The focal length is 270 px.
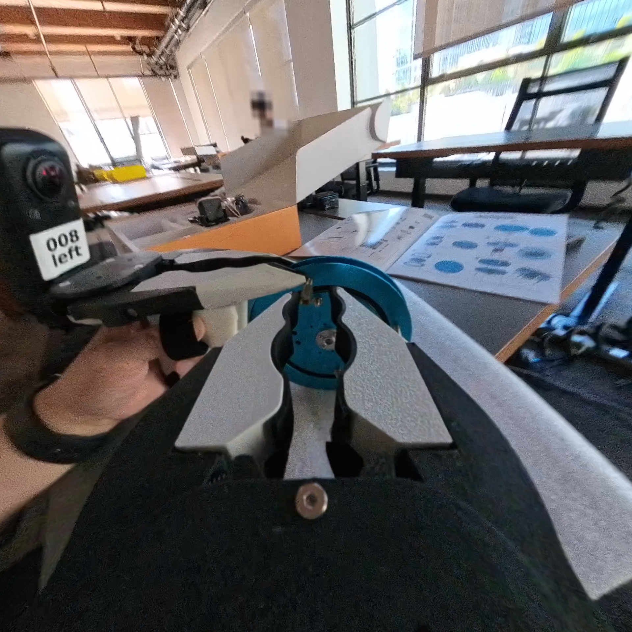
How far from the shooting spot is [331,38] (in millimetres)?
3427

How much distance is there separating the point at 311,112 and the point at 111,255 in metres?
4.889

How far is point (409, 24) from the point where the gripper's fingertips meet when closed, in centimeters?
450.3

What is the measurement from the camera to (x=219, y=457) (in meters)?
0.062

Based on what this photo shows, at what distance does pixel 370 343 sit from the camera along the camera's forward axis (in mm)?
96

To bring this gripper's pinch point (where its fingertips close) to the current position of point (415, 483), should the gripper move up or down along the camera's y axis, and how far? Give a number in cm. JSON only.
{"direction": "down", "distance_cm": 4.6}

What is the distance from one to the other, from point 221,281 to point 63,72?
7968mm

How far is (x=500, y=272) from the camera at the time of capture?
36.4 cm

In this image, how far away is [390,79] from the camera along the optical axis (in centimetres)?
343.4

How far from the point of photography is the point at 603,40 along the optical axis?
2074 mm

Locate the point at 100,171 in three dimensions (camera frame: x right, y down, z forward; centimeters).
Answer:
(-236.0, -158.7, 290.8)

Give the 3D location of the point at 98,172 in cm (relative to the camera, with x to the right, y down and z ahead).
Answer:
(-239.2, -157.8, 291.3)

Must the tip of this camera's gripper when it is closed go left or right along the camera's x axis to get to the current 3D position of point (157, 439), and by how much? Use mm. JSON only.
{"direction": "left", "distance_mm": 37}

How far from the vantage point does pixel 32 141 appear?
0.458 feet

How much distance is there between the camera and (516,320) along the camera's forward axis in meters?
0.286

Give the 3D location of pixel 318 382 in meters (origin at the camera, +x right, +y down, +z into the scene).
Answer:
(0.002, 0.057, 0.227)

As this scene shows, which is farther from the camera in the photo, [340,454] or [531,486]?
[340,454]

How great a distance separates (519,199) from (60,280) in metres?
1.830

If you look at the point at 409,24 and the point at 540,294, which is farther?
the point at 409,24

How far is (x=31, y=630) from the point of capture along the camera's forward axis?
0.040 metres

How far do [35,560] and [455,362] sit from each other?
331 millimetres

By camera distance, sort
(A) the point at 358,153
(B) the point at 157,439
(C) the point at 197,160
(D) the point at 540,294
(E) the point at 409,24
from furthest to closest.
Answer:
(C) the point at 197,160, (E) the point at 409,24, (A) the point at 358,153, (D) the point at 540,294, (B) the point at 157,439

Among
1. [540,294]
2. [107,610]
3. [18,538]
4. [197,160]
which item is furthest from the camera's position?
[197,160]

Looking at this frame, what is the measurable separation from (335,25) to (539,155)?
3.794 meters

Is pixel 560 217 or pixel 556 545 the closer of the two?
pixel 556 545

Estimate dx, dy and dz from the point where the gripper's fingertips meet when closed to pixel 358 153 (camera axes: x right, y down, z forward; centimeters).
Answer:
(9.3, -33.7, 41.9)

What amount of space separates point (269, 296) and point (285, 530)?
152 mm
